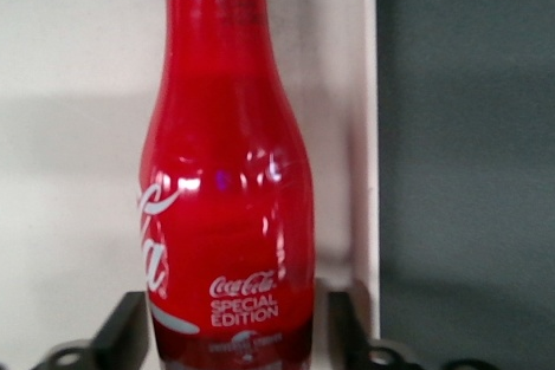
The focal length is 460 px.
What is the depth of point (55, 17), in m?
0.17
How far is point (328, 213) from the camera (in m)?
0.17
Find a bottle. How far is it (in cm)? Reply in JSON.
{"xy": [228, 167], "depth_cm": 11.5}
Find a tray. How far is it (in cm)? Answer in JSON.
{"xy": [7, 50], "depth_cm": 17.7}
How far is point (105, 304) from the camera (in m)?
0.19
